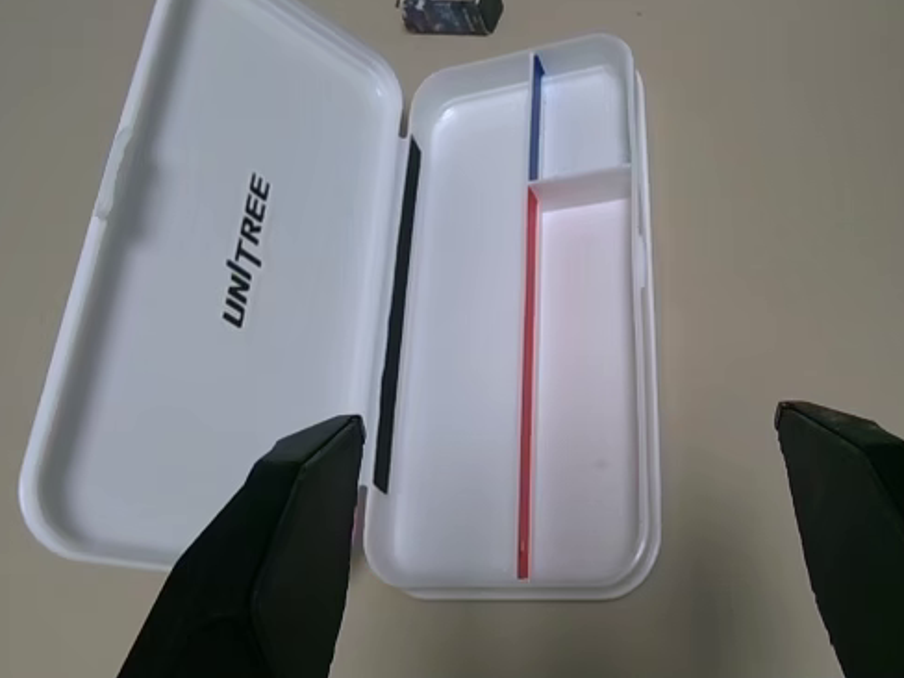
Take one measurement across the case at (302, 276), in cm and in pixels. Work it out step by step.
Real size ~ 16.0 cm
Opposite edges: (82, 253), (653, 314)
Apparent size = sqrt((653 - 82)**2 + (314 - 253)**2) = 574 px
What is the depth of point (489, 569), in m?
0.21
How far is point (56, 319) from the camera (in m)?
0.30
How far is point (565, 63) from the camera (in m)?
0.28
